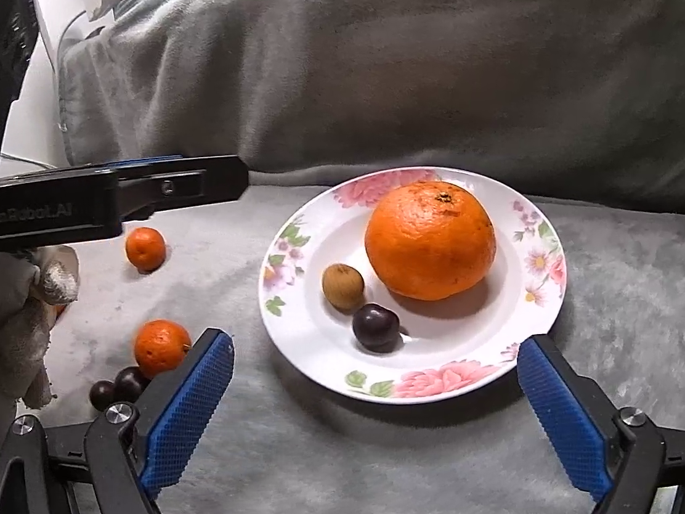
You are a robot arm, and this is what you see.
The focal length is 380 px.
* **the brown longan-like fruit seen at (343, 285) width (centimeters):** 2.5
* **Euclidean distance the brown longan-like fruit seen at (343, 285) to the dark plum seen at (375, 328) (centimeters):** 3.4
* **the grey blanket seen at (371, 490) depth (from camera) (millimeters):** 144
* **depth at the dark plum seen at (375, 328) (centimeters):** 19.5
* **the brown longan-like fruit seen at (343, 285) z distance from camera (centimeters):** 21.5
